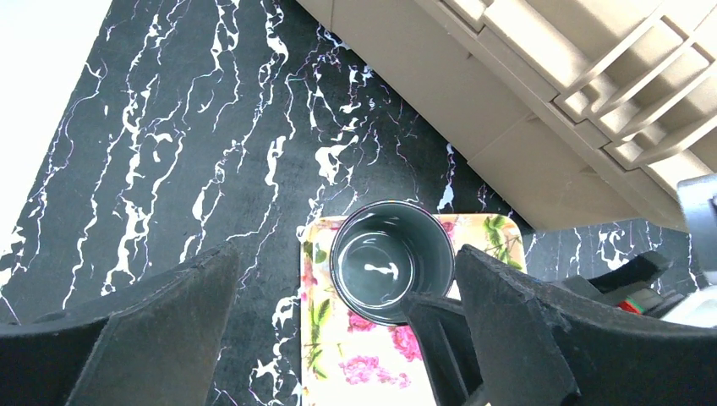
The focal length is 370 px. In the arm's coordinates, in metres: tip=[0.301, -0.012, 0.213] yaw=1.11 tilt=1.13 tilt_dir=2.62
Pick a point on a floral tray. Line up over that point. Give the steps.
Floral tray: at (362, 359)
Where the gripper would land: (322, 277)
Error right in the image: about 0.038 m
Error up in the image: about -0.072 m
Image right, in the arm's axes = (cos(yaw), sin(yaw)) = (cos(1.11), sin(1.11)) = (0.445, 0.896)
Image up, in the arm's axes = (-sin(yaw), cos(yaw)) = (-0.896, 0.445)
Move = error right * image right + error up * image up = 0.038 * (0.445, 0.896) + (-0.072) * (-0.896, 0.445) = (0.081, 0.002) m
Goal = tip + move = (0.301, -0.012) + (0.081, 0.002) = (0.382, -0.010) m
Distance to move = sqrt(0.081^2 + 0.002^2) = 0.081 m
Lined up before the move (within 0.02 m)? 0.081 >= 0.02, so no
